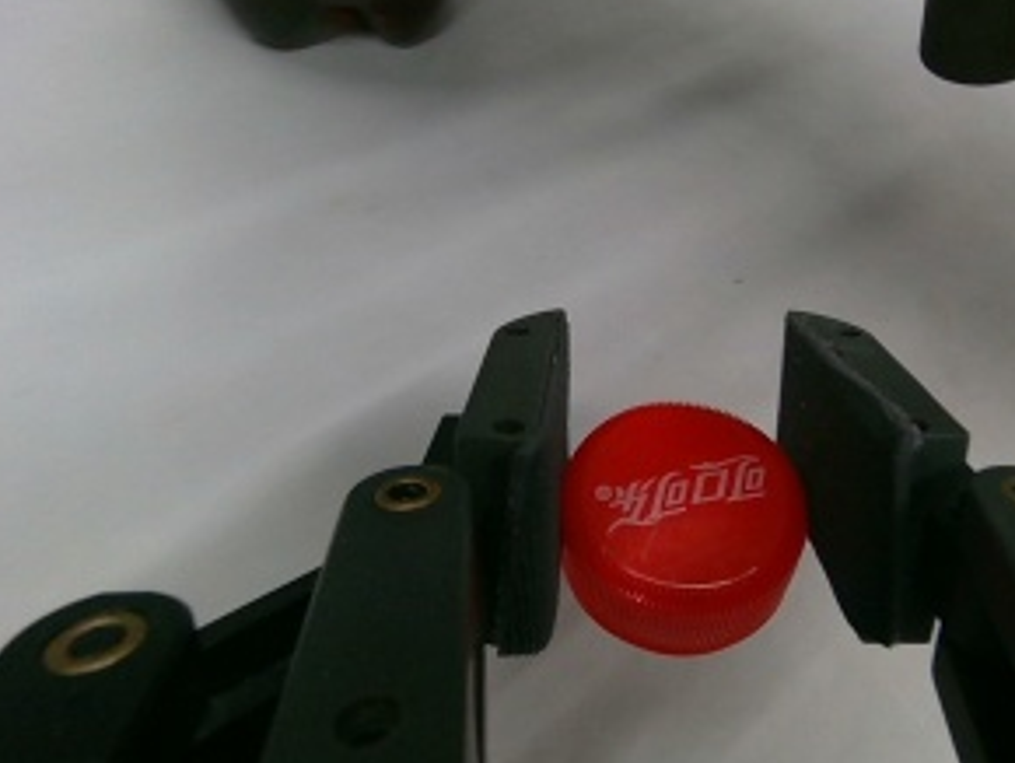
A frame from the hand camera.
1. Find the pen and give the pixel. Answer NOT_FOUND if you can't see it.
NOT_FOUND
